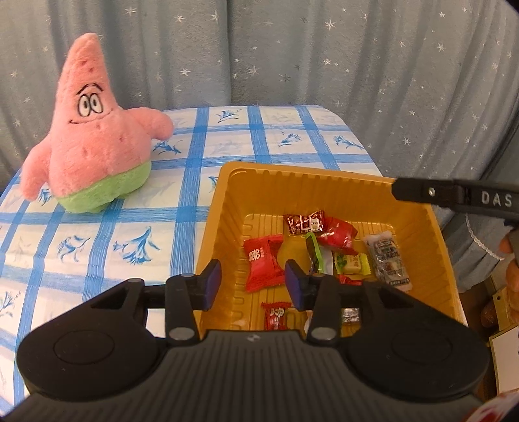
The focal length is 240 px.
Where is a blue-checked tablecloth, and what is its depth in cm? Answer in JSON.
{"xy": [130, 247], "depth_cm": 28.4}
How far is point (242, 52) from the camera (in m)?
0.519
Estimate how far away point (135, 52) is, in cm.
48.9
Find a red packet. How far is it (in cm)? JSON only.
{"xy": [263, 261], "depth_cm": 25.0}
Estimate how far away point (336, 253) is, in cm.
27.4
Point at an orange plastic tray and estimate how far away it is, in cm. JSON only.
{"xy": [224, 208], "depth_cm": 25.2}
